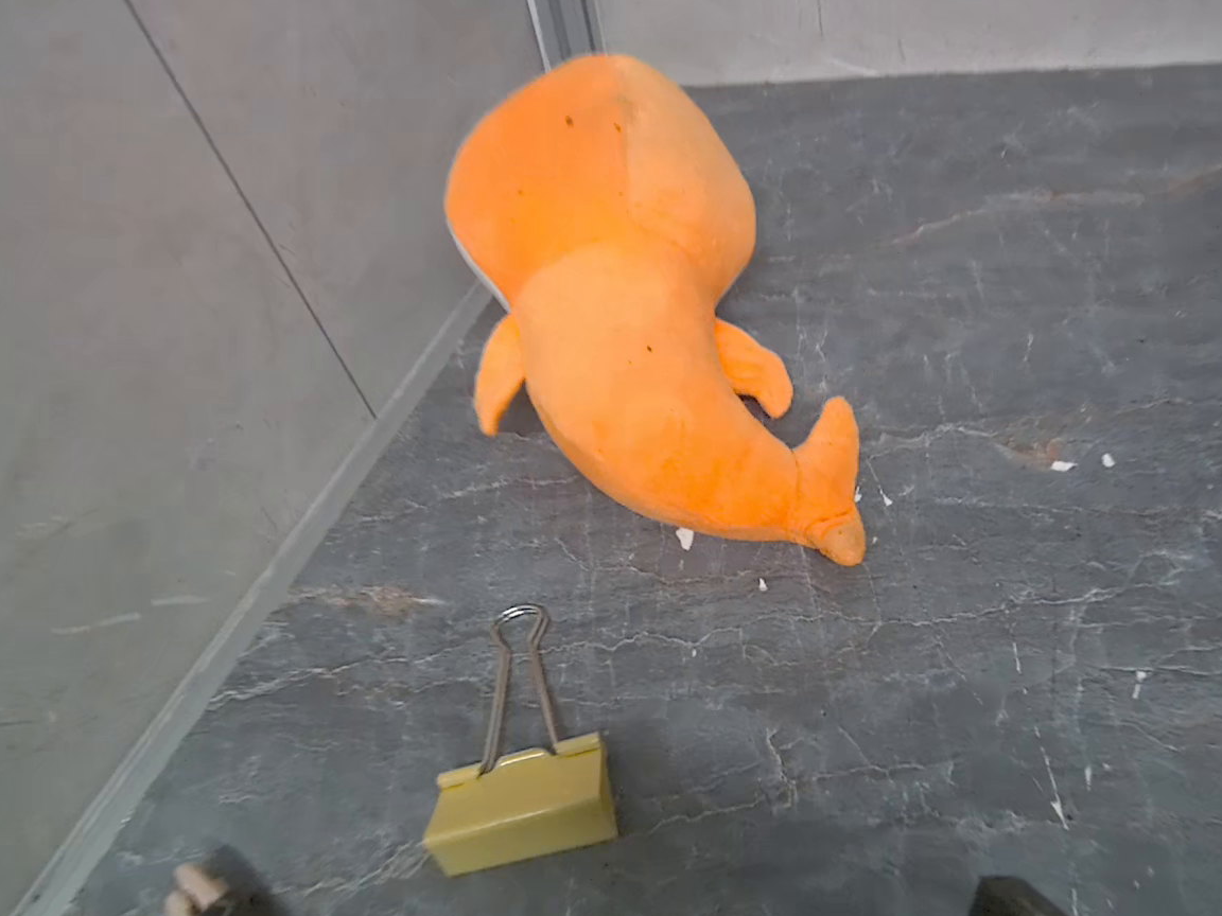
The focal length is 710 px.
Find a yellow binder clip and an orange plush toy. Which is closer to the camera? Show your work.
Yellow binder clip: at (523, 806), depth ≈ 19.8 cm
Orange plush toy: at (600, 200), depth ≈ 25.3 cm
Depths: 19.8 < 25.3
Answer: yellow binder clip
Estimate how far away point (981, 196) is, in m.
0.33
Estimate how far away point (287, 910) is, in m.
0.21
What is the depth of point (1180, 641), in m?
0.20
